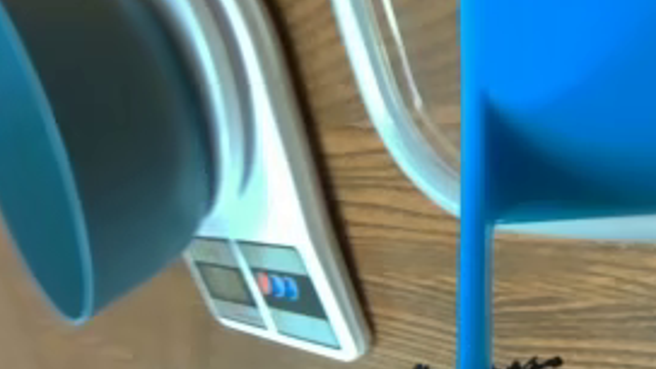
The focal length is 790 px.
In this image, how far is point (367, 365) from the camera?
0.393 metres

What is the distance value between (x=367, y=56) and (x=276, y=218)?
0.632 ft

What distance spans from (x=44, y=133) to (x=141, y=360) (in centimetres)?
32.6

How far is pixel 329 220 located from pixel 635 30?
28.3cm

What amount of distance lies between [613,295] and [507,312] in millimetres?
55

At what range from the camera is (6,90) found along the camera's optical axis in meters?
0.443

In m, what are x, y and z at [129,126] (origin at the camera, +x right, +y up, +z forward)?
(-0.074, 0.023, 0.323)

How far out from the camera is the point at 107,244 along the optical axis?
0.329m

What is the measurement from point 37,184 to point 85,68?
15.9 cm

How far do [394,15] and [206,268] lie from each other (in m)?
0.311

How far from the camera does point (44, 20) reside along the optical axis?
1.039 ft

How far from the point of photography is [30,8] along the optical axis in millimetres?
318

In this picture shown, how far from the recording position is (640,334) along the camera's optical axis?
238mm

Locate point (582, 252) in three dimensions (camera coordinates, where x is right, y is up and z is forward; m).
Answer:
(0.083, -0.022, 0.247)

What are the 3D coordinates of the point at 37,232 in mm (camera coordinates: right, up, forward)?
(-145, -24, 446)

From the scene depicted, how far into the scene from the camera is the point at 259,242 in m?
0.398

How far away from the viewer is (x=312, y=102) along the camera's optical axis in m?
0.358

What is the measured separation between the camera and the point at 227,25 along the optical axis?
0.346 m
